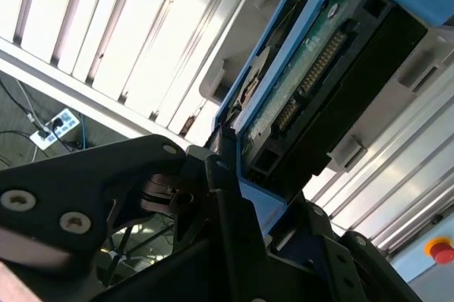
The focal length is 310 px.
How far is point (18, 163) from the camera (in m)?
1.389
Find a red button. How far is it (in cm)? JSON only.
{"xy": [442, 252], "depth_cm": 41.3}
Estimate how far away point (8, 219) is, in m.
0.061
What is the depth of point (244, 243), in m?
0.080
